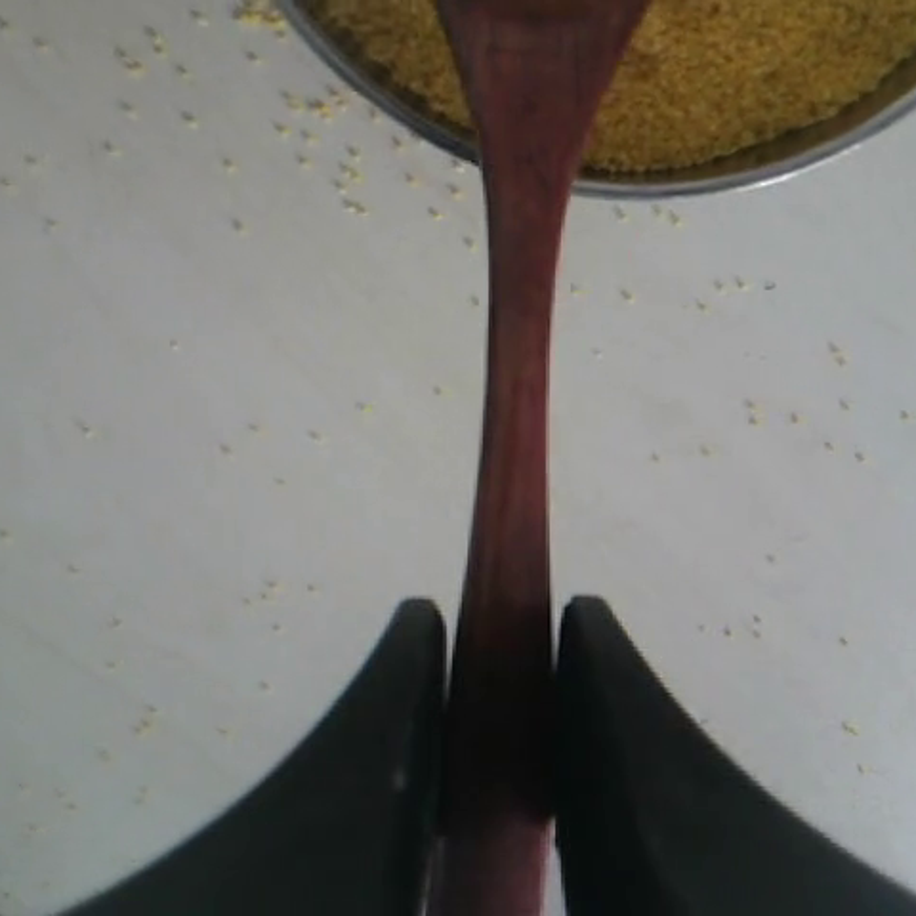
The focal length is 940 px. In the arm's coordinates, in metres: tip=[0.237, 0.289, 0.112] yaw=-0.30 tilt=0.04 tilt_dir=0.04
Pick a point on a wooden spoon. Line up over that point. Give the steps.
Wooden spoon: at (537, 62)
Where the gripper would land: (501, 667)
Offset right in the picture ≈ 0.003 m
Offset up in the picture ≈ 0.072 m
Picture right, in the arm's axes = (cos(yaw), sin(yaw)) = (cos(-0.30), sin(-0.30)) = (0.955, -0.296)
Picture up, in the arm's axes = (-sin(yaw), cos(yaw)) = (0.296, 0.955)
Move = offset right · picture right + offset up · picture up = 0.003 · (0.955, -0.296) + 0.072 · (0.296, 0.955) = (0.024, 0.068) m
Goal = tip + move = (0.237, 0.289) + (0.024, 0.068) = (0.261, 0.357) m
Length of the move = √(0.024² + 0.068²) = 0.072 m
Lined up before moving (within 0.02 m)? 0.072 ≥ 0.02, so no
